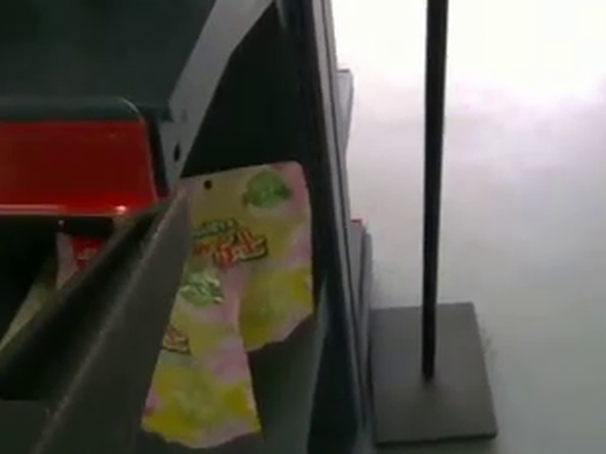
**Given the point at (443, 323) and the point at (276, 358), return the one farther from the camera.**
I'd go with the point at (443, 323).

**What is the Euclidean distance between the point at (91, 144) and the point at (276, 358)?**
About 0.446 meters apart.

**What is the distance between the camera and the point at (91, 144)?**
Depth: 0.279 meters.

